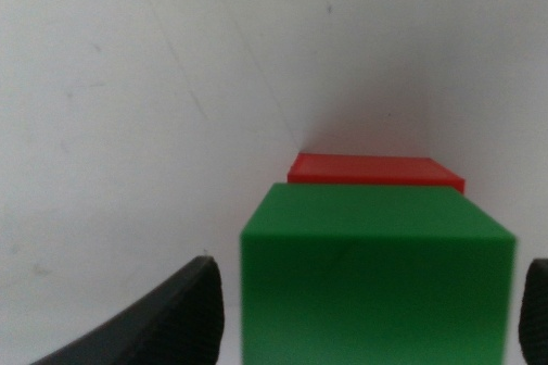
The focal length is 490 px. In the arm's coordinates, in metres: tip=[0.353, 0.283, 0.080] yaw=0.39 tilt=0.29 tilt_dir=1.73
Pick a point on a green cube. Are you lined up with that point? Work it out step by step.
Green cube: at (378, 262)
Where the gripper would land: (366, 304)
Error right in the image ≈ -0.002 m
Error up in the image ≈ 0.019 m
Image right, in the arm's axes = (cos(yaw), sin(yaw)) = (cos(0.39), sin(0.39)) = (0.925, 0.380)
Image up, in the arm's axes = (-sin(yaw), cos(yaw)) = (-0.380, 0.925)
Move = error right × image right + error up × image up = -0.002 × (0.925, 0.380) + 0.019 × (-0.380, 0.925) = (-0.009, 0.017) m
New position = tip + move = (0.353, 0.283) + (-0.009, 0.017) = (0.344, 0.300) m
Distance to move = √((-0.009)² + 0.017²) = 0.019 m
Lined up (within 0.02 m)? 0.019 < 0.02, so yes
